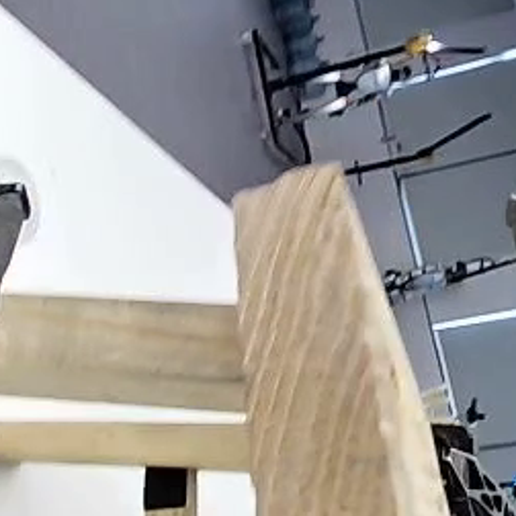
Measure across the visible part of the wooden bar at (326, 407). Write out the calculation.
True span: about 2.3 cm
Edge pixels: (249, 416), (418, 397)
Span in the image = sqrt((418 - 249)^2 + (416 - 397)^2) = 170 px
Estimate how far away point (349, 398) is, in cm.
8.5
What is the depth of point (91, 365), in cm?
10.9
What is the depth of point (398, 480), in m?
0.074
